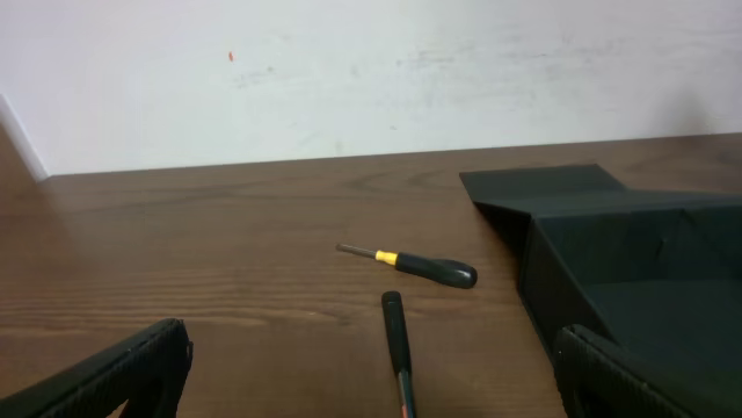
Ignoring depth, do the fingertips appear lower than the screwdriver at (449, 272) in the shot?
yes
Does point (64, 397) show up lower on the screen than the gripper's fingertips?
yes
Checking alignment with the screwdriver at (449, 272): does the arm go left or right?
right
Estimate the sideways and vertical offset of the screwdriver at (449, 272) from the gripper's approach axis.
right: 69 millimetres / down: 131 millimetres
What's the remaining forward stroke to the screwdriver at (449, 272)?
roughly 214 millimetres
